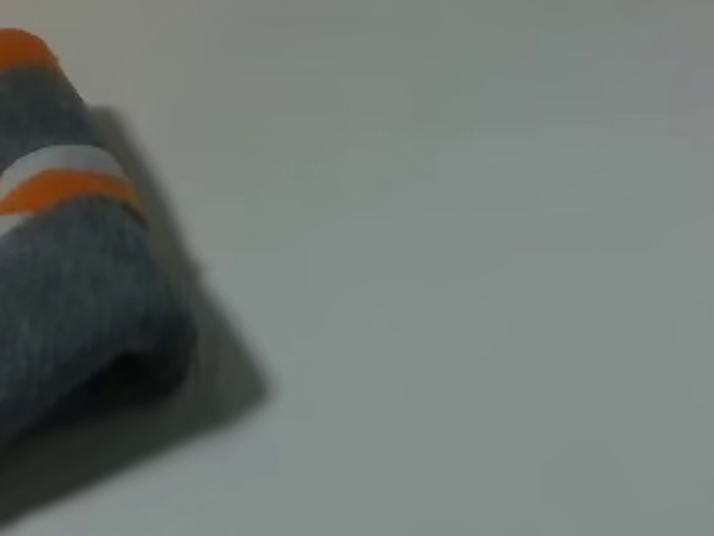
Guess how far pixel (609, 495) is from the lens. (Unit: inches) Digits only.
17.1

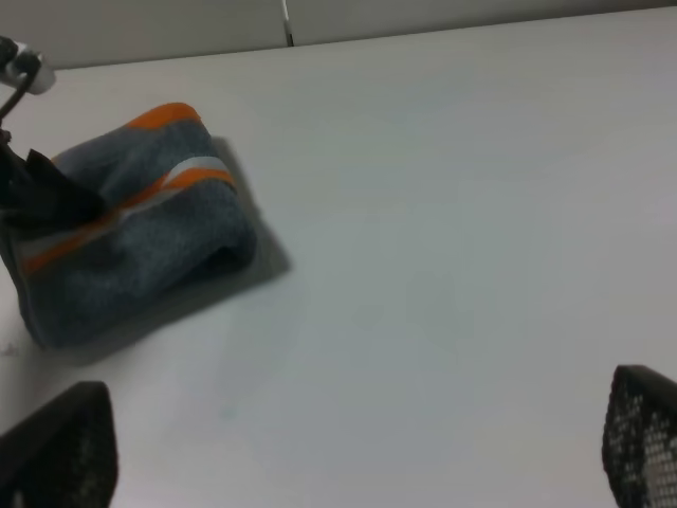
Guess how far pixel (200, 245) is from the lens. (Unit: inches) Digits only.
17.8

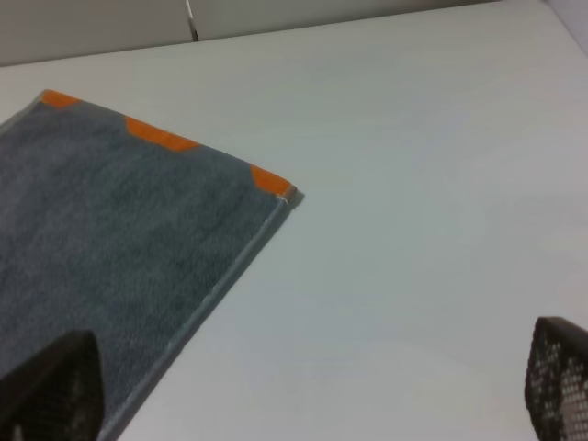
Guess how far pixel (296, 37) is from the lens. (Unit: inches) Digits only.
26.2

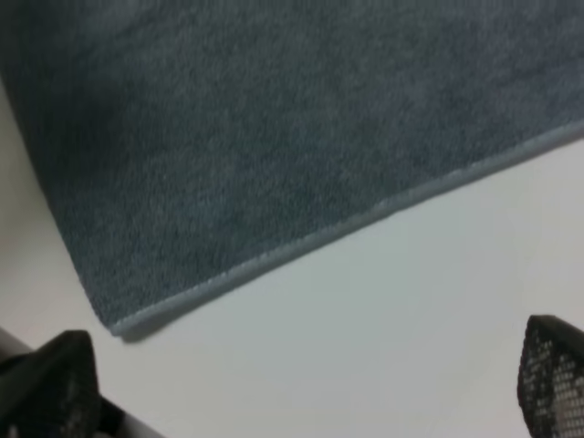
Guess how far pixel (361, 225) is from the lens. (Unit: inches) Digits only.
12.1

